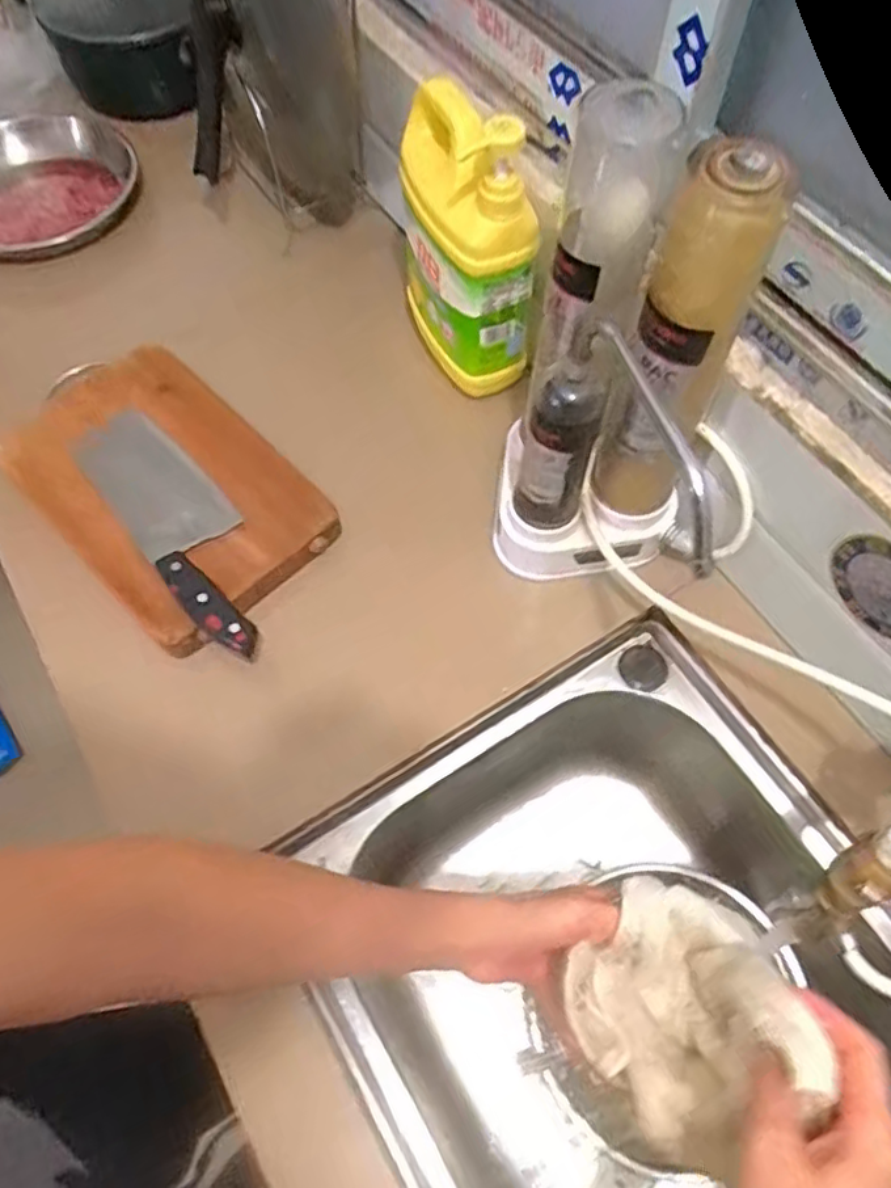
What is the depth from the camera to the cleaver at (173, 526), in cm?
60.4
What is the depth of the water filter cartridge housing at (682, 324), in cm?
46.8
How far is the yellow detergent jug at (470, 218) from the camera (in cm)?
61.4
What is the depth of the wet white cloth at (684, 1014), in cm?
43.2
